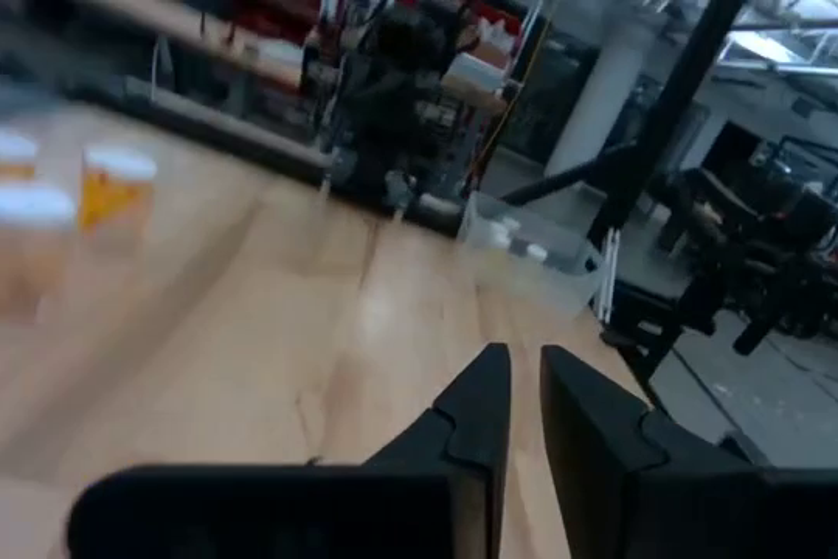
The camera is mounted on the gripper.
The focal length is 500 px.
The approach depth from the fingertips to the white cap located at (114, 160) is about 28.2 cm.
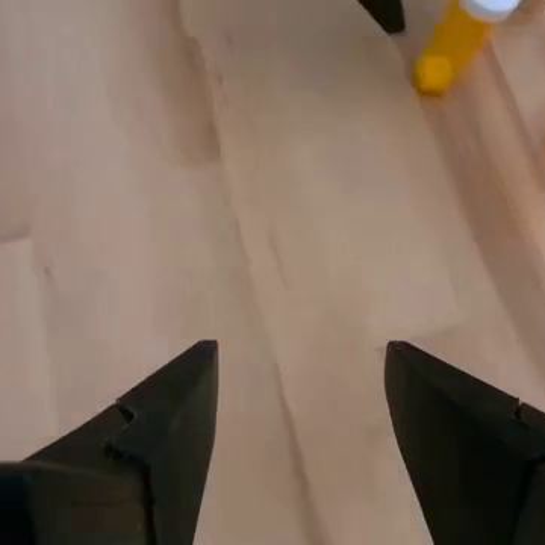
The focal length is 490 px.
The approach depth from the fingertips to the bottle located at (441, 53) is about 16.8 cm.
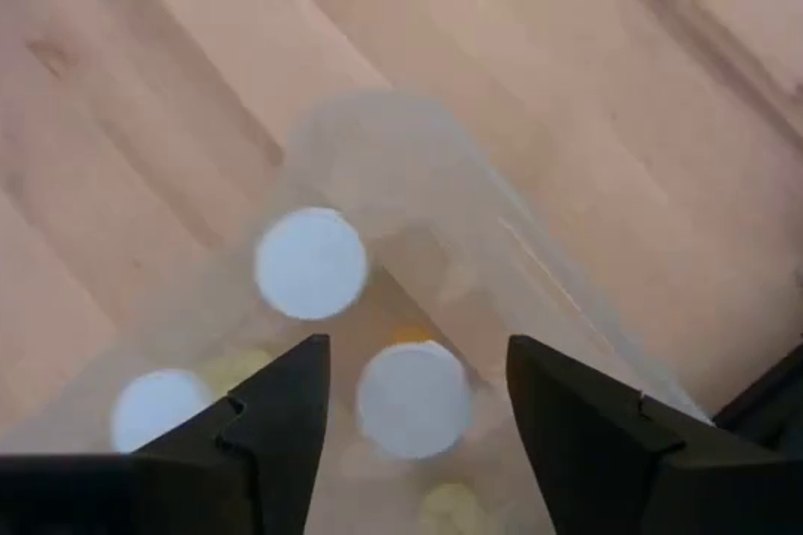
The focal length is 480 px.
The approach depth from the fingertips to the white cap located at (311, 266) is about 0.9 cm.
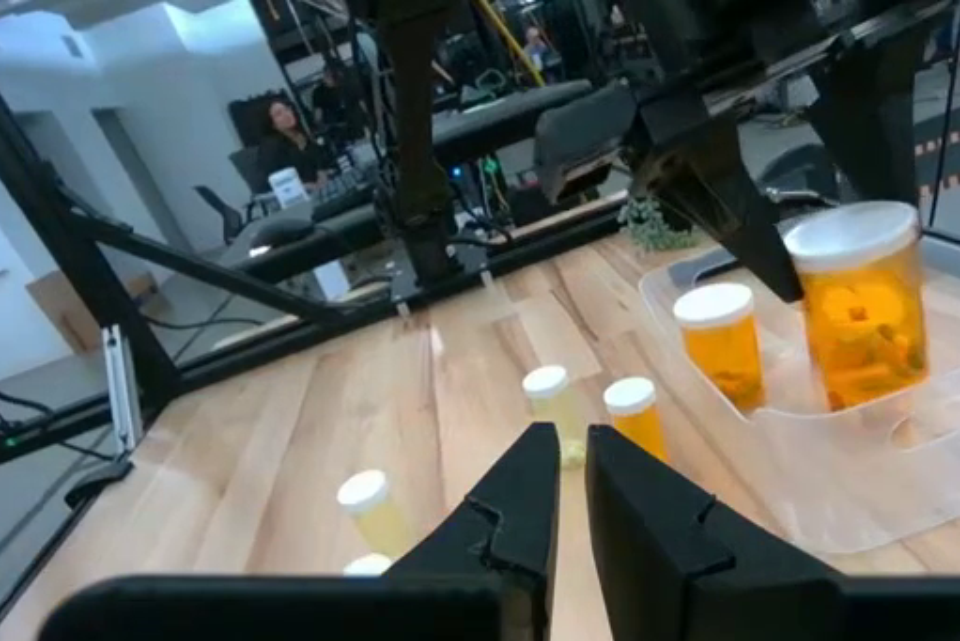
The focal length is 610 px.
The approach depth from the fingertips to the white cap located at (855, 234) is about 13.8 cm.
